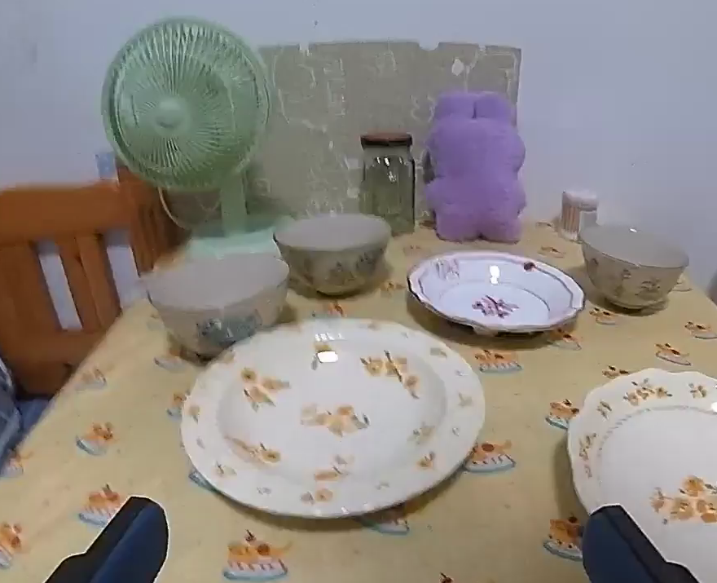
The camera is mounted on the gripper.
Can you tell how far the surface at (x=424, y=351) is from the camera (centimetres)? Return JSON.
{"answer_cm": 38.1}
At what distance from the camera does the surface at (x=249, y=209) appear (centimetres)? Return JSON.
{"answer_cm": 79.9}
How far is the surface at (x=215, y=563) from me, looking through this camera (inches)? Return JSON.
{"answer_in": 9.7}
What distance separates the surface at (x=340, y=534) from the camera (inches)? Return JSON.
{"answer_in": 10.4}
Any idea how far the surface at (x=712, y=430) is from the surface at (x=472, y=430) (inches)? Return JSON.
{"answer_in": 7.8}
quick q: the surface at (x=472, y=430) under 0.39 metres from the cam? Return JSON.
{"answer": true}
